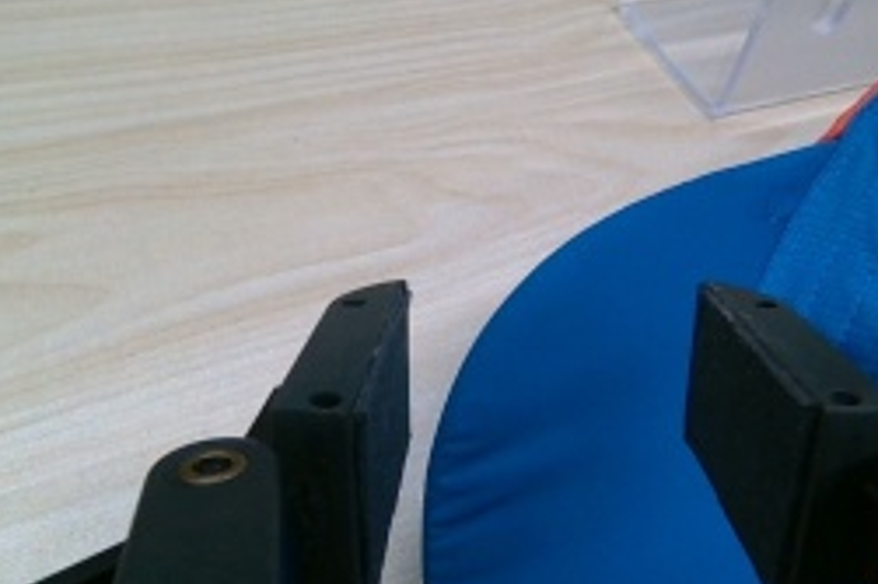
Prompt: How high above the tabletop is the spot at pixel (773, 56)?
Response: 22 millimeters

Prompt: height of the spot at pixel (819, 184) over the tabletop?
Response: 41 millimeters

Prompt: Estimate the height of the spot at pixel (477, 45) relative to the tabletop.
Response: 0 millimeters

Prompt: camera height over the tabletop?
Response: 145 millimeters

